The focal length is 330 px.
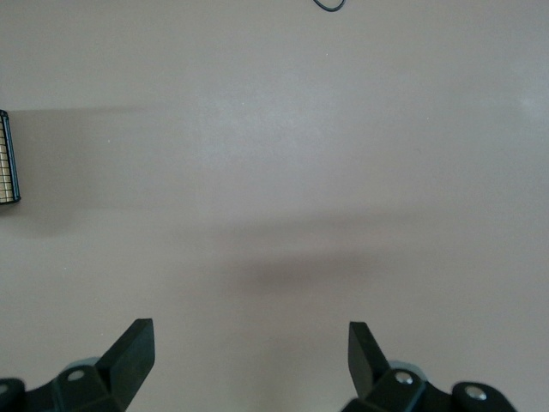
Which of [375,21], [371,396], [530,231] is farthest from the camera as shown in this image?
[530,231]

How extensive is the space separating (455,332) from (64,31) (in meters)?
0.860

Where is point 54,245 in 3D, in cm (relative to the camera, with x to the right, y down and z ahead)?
(-39.9, 6.8, 59.1)

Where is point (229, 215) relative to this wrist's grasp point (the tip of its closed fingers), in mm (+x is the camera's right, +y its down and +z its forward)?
(-72, -45, 418)

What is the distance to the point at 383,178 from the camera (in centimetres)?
57.3

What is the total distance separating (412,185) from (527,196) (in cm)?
20.6

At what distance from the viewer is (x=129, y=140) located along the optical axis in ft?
1.862

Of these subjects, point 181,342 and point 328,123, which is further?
point 181,342

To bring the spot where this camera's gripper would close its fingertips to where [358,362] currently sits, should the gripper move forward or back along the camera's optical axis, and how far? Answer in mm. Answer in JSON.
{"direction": "back", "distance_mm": 34}

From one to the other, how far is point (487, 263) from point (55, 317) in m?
0.794

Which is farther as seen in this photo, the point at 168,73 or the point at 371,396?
the point at 168,73

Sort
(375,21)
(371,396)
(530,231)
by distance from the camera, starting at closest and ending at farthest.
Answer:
(371,396)
(375,21)
(530,231)

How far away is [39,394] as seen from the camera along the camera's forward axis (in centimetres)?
10.4

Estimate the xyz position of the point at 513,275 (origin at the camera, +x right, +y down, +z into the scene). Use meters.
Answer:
(0.427, 0.124, 0.593)

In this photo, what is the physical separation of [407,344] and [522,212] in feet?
1.026

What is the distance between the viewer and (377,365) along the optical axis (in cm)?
11.4

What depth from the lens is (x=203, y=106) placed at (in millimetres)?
560

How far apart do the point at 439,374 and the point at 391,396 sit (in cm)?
64.1

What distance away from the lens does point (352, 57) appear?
549mm

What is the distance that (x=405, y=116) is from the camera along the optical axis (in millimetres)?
560

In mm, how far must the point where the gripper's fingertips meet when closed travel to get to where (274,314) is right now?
461

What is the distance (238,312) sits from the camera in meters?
0.604

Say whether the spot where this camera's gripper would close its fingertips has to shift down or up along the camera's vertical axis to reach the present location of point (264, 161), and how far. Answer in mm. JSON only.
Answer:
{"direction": "up", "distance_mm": 138}

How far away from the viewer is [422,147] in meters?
0.566

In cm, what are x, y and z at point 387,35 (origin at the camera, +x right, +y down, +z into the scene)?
(18.3, -28.4, 54.4)

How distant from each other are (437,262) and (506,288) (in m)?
0.139

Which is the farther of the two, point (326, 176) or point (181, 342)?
point (181, 342)
